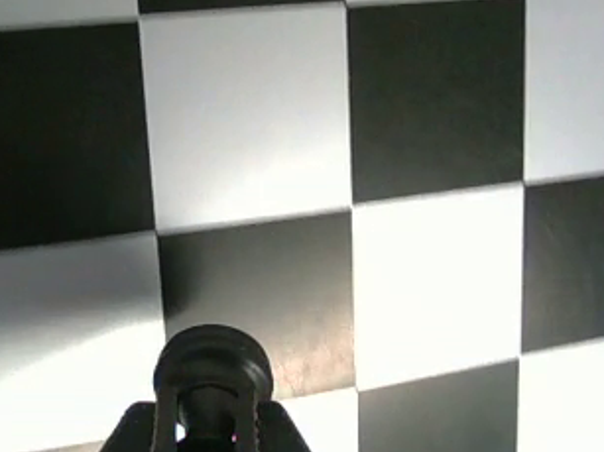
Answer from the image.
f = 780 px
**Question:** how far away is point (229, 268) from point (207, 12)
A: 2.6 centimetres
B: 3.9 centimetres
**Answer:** B

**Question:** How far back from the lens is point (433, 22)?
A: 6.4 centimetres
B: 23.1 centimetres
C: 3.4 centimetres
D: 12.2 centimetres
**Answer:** D

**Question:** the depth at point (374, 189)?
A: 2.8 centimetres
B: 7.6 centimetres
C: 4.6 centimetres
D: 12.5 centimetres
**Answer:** D

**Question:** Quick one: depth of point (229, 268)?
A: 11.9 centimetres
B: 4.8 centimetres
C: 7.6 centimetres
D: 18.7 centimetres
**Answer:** A

